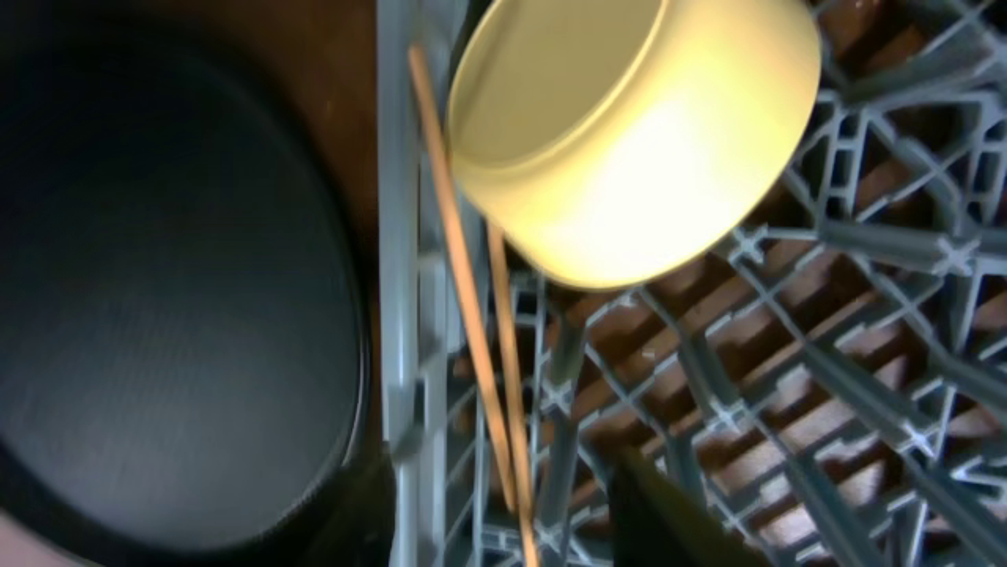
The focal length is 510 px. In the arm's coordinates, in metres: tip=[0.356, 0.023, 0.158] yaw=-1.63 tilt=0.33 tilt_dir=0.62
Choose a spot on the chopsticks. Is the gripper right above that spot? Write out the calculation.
Chopsticks: pixel (471, 315)
Where the gripper would land: (570, 298)
Error right in the picture ≈ -0.036 m
Error up in the picture ≈ 0.001 m
Picture right, in the arm's axes = (cos(yaw), sin(yaw)) = (cos(-1.63), sin(-1.63)) = (-0.059, -0.998)
Picture up, in the arm's axes = (-sin(yaw), cos(yaw)) = (0.998, -0.059)
Move = error right × picture right + error up × picture up = -0.036 × (-0.059, -0.998) + 0.001 × (0.998, -0.059) = (0.003, 0.036) m
Goal = tip + move = (0.356, 0.023) + (0.003, 0.036) = (0.359, 0.059) m
Distance to move = √(0.003² + 0.036²) = 0.036 m
Lined up (within 0.02 m)? 0.036 ≥ 0.02, so no
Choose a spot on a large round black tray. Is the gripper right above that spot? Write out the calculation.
Large round black tray: pixel (159, 284)
Where the gripper would land: (570, 298)
Error right in the picture ≈ -0.254 m
Error up in the picture ≈ -0.007 m (measured parallel to the ground, though from here the point appears above the landing spot)
Picture right, in the arm's axes = (cos(yaw), sin(yaw)) = (cos(-1.63), sin(-1.63)) = (-0.059, -0.998)
Picture up, in the arm's axes = (-sin(yaw), cos(yaw)) = (0.998, -0.059)
Move = error right × picture right + error up × picture up = -0.254 × (-0.059, -0.998) + (-0.007) × (0.998, -0.059) = (0.008, 0.254) m
Goal = tip + move = (0.356, 0.023) + (0.008, 0.254) = (0.364, 0.277) m
Distance to move = √(0.008² + 0.254²) = 0.254 m
Lined up (within 0.02 m)? 0.254 ≥ 0.02, so no
